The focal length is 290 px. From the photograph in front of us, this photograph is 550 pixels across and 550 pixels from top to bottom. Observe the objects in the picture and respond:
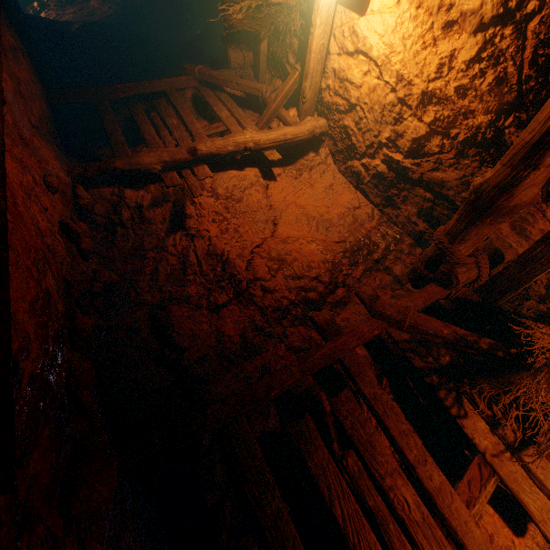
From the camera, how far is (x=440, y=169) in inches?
149

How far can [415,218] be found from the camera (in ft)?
14.8

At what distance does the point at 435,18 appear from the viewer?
3.14m

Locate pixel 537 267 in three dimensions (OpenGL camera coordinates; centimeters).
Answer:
(267, 7, -292)

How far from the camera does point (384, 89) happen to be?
4.05 meters

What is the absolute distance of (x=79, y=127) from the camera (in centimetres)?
622

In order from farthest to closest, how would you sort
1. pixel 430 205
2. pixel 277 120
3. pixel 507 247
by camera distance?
pixel 277 120
pixel 430 205
pixel 507 247

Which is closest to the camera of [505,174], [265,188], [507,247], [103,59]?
[505,174]

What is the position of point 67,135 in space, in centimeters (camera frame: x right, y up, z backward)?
(-434, 291, -610)

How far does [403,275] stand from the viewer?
14.4 ft

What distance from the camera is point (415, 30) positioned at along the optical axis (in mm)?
3394

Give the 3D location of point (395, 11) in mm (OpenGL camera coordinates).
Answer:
(1515, 3304, -3565)

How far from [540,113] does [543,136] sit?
21cm

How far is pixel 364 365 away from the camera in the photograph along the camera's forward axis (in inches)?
121

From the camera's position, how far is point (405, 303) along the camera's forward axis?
10.9 ft

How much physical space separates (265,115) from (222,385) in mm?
4908

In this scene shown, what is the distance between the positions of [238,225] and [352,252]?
1846 millimetres

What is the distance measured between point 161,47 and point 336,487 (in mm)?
10392

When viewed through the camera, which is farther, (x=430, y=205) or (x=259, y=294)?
(x=430, y=205)

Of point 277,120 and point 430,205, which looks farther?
point 277,120

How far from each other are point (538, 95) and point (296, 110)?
390 cm

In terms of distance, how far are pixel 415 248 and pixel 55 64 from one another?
918 cm

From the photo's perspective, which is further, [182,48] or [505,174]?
[182,48]
